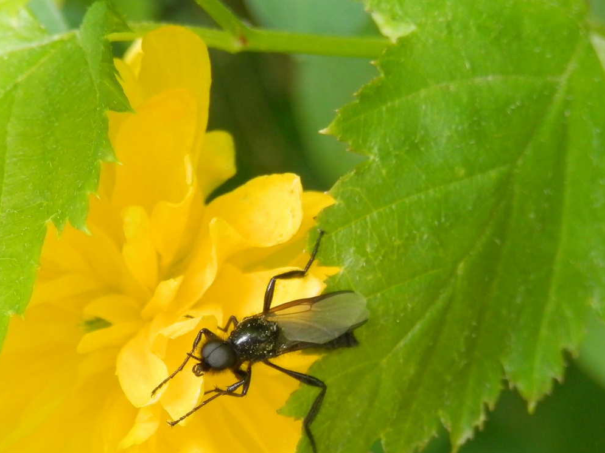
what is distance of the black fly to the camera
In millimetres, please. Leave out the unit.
87
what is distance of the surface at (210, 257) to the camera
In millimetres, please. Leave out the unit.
74
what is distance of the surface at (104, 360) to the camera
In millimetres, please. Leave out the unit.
79
